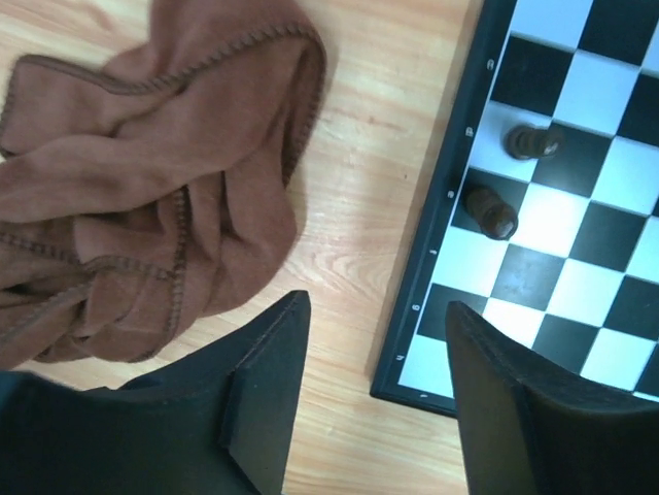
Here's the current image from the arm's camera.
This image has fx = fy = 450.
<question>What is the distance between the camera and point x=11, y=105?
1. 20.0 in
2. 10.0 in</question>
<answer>2</answer>
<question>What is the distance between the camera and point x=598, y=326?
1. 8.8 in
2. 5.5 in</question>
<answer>1</answer>
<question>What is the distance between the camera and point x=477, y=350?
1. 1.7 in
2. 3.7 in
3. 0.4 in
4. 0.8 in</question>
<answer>2</answer>
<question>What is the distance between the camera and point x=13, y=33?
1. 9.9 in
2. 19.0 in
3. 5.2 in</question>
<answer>1</answer>
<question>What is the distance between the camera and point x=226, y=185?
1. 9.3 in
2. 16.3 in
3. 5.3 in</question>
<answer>1</answer>
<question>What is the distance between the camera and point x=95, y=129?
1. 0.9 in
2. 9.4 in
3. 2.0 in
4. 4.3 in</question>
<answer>2</answer>
